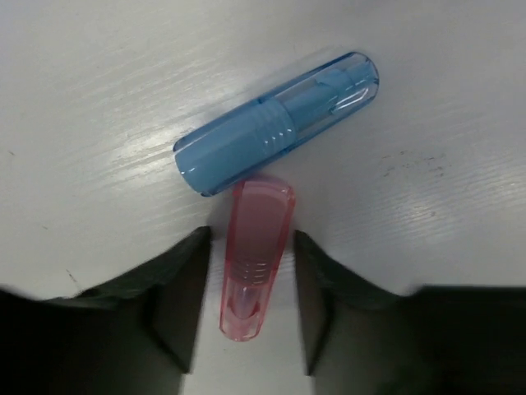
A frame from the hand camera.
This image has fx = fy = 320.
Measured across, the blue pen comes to 1in.
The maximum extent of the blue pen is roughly 3in.
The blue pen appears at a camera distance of 5in.
